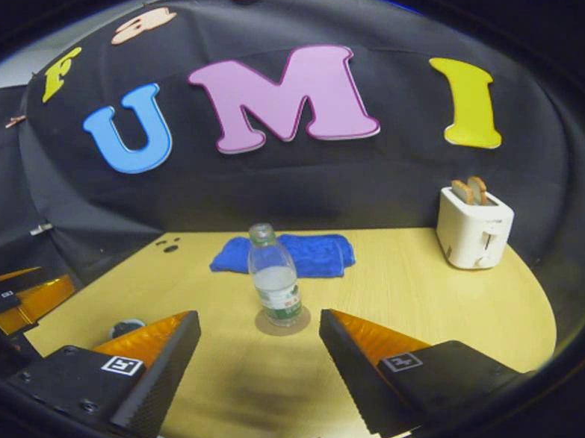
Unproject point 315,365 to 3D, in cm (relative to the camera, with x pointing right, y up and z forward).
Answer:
(4.4, -24.0, 30.0)

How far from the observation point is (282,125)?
58.3cm

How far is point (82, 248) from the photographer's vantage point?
2.482 feet

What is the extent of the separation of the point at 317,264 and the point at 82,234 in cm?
94.0

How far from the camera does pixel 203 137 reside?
24.21 inches

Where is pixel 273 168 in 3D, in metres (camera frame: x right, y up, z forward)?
(-0.046, 0.157, 0.649)

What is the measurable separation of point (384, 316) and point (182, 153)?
0.681 metres

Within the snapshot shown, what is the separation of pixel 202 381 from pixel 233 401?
6.9cm

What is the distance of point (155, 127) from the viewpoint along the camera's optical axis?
0.596 m

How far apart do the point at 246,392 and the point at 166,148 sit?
0.710 meters

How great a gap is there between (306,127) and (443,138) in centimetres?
37.0

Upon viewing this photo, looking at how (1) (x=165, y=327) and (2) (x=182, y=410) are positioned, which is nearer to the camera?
(1) (x=165, y=327)

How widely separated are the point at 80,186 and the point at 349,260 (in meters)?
0.956

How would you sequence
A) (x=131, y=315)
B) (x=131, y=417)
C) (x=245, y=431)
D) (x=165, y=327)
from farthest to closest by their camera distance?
1. (x=131, y=315)
2. (x=245, y=431)
3. (x=165, y=327)
4. (x=131, y=417)

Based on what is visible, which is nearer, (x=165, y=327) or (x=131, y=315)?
(x=165, y=327)

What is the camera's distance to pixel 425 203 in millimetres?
644

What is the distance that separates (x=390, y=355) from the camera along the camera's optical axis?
86 mm

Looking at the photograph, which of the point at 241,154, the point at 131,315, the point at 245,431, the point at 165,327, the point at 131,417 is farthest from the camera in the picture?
the point at 241,154

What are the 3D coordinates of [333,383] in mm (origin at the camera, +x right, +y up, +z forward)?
(69, -250, 262)

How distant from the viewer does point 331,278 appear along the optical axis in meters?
0.516

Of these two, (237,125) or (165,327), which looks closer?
(165,327)

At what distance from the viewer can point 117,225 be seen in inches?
31.13

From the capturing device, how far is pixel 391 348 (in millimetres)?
92
